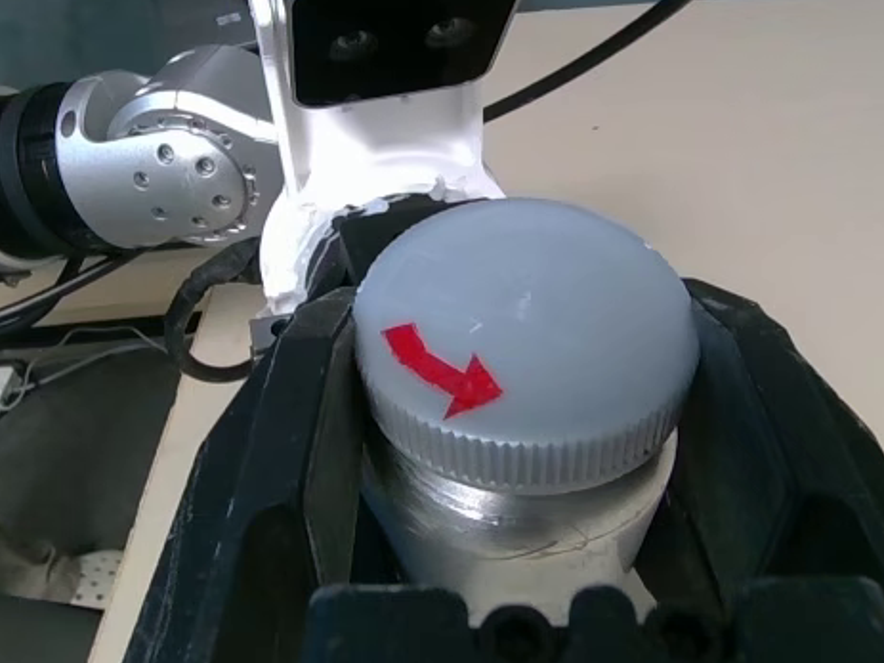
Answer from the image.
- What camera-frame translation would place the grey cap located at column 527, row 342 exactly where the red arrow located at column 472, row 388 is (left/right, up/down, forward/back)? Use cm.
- left 0.8 cm, down 0.6 cm and back 0.3 cm
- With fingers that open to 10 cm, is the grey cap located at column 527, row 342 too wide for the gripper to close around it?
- no
